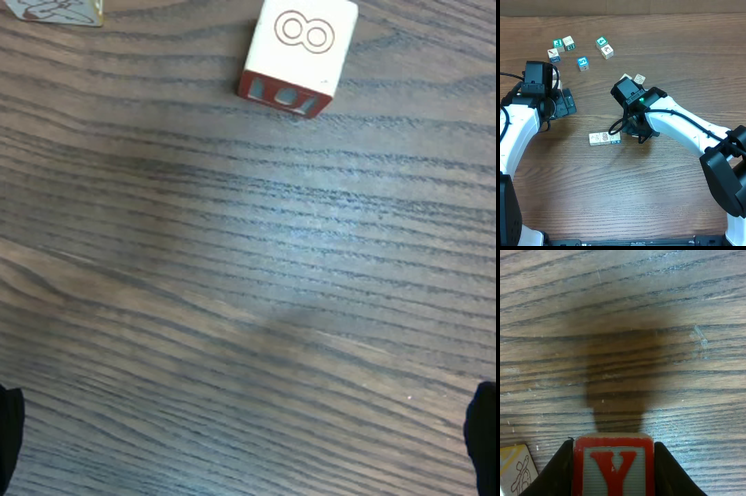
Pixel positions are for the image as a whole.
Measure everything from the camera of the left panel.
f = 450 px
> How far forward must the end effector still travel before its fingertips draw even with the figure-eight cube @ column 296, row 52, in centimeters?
8.4
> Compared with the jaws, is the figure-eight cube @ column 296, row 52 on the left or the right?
right
